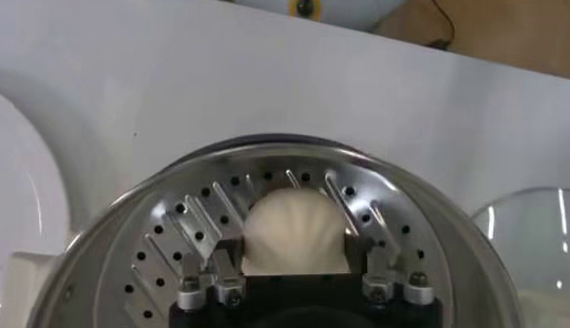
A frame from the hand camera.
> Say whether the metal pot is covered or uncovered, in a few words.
Uncovered, open at the top
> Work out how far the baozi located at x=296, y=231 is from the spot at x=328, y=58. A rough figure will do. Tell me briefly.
About 0.23 meters apart.
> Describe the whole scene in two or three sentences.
A round metal pot with a perforated steamer plate sits on a white table, and a dark gripper with metal fittings reaches over it beside a pale, bun-like item. A white round dish is partly visible on the left, and a clear, round glass object is partly visible on the right. Beyond the far edge of the table there is a brown surface and a pale object with a yellow and black detail.
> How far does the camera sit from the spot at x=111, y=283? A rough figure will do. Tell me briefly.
0.26 meters from the camera.
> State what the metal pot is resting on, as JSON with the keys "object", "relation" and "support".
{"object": "metal pot", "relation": "on", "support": "white table"}
